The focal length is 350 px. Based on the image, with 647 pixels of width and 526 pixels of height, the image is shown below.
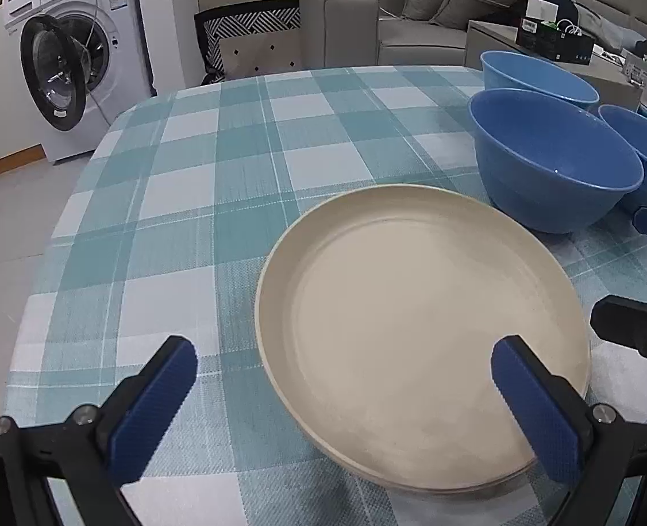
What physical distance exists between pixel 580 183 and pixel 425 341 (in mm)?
146

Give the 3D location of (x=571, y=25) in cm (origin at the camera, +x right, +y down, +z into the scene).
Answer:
(59.6, -56.4, 54.5)

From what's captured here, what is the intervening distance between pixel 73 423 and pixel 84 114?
1541 millimetres

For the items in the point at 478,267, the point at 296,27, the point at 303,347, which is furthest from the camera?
the point at 296,27

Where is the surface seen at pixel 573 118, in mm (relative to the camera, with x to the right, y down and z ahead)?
(254, -143, 270)

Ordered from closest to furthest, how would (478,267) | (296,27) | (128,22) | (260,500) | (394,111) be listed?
(260,500) < (478,267) < (394,111) < (128,22) < (296,27)

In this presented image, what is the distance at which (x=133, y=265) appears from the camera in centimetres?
26.1

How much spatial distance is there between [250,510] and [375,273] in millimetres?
169

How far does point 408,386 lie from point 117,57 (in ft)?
4.688

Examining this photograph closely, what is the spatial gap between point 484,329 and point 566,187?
4.34 inches

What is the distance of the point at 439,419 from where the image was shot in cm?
17.2

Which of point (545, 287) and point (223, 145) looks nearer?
point (545, 287)

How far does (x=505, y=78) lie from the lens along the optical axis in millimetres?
312

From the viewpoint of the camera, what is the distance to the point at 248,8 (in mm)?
1382

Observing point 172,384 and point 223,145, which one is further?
point 223,145

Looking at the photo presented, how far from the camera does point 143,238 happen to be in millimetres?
280

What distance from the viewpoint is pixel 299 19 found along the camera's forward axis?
1.449 m

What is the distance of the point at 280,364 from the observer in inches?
6.96

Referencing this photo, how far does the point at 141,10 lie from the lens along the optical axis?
91.0 centimetres

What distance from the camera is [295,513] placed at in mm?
148

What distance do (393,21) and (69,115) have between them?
4.455 ft

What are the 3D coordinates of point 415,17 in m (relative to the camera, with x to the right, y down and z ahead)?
(0.407, -1.107, 1.275)

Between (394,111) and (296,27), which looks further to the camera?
(296,27)
